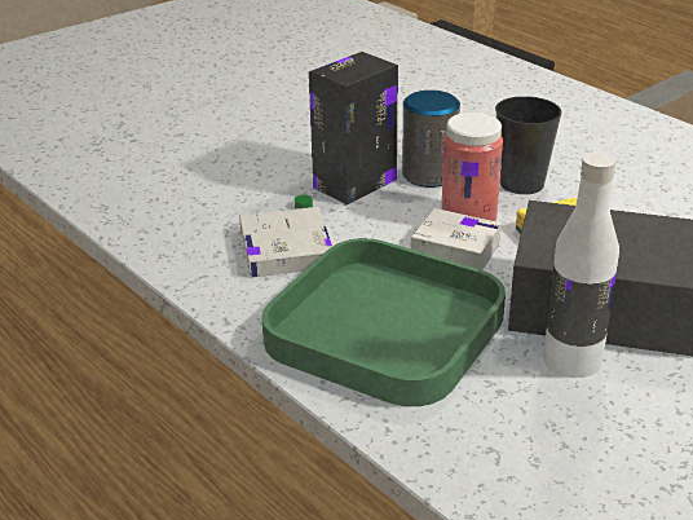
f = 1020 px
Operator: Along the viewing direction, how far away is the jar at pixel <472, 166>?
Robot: 46.9 in.
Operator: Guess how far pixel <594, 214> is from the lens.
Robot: 36.3 in.
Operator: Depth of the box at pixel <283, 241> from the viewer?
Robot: 47.0 in.
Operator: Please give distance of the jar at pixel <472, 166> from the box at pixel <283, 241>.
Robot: 9.4 in.
